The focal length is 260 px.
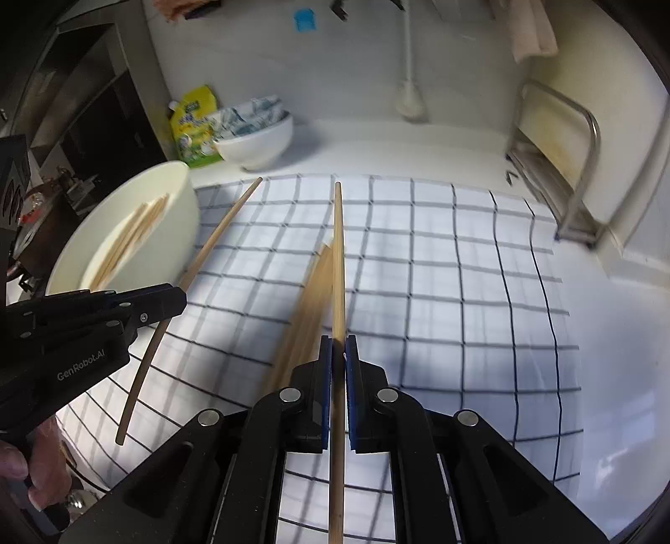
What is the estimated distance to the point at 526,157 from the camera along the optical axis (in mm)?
311

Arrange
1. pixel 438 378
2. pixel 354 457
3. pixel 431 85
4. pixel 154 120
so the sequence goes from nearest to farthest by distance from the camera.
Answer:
pixel 354 457 < pixel 438 378 < pixel 431 85 < pixel 154 120

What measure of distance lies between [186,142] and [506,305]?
1.996 feet

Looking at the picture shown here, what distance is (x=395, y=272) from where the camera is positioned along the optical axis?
0.753 ft

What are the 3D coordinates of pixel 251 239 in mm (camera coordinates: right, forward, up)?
(-96, 279, 52)

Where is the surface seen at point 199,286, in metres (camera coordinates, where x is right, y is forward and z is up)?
(-0.146, 0.249, -0.001)

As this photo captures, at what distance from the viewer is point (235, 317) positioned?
0.222 meters

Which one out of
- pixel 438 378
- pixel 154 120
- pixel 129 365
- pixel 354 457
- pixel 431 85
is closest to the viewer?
pixel 354 457

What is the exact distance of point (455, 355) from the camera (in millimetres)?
177

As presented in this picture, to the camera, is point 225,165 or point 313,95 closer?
point 313,95

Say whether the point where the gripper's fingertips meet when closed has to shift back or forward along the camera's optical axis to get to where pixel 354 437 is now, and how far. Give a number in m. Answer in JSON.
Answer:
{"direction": "back", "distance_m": 0.062}

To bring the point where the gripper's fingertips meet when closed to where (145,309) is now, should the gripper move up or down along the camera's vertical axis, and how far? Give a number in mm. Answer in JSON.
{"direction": "up", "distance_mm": 23}

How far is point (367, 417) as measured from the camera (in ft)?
0.243

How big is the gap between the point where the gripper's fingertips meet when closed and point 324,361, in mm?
30

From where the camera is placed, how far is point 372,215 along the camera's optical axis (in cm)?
27.5

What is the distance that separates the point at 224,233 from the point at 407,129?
0.338 meters

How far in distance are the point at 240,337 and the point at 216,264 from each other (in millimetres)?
101

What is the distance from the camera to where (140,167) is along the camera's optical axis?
421mm

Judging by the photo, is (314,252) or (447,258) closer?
(447,258)

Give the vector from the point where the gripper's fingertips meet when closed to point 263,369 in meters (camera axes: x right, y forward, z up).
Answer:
(-0.059, 0.062, -0.030)

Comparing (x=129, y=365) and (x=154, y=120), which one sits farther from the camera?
(x=154, y=120)

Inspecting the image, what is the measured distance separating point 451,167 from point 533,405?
335mm

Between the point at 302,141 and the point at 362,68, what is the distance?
0.586ft

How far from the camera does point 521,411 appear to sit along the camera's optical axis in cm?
13.8

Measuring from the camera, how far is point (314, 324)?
20.6cm

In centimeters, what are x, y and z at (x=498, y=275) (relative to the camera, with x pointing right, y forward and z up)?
(15.5, 21.0, 1.0)

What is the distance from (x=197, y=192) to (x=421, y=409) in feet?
1.397
